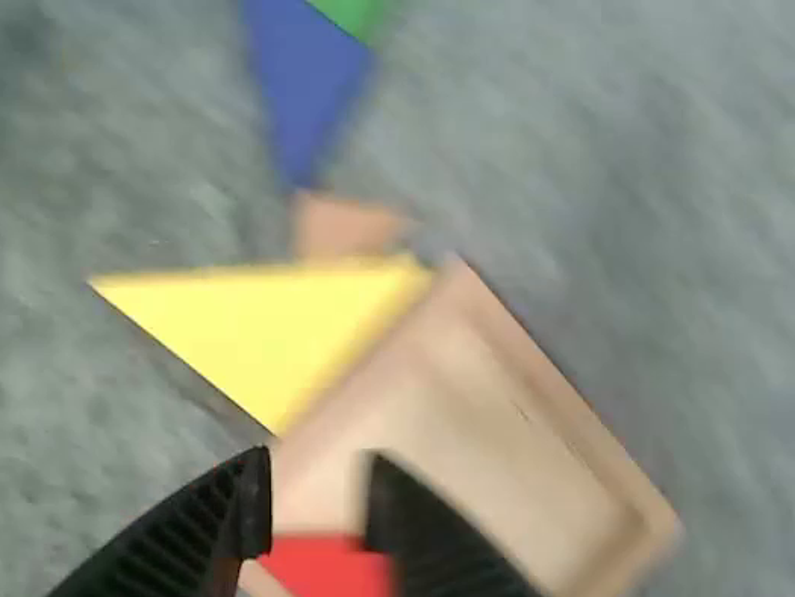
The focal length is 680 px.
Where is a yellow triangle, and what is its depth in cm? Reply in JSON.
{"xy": [271, 332], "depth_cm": 21.3}
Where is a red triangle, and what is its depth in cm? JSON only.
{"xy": [342, 582], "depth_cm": 22.1}
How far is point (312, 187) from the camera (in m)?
0.210
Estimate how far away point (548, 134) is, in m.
0.223
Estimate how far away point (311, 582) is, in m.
0.220
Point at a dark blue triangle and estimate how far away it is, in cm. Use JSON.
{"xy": [312, 67], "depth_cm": 20.1}
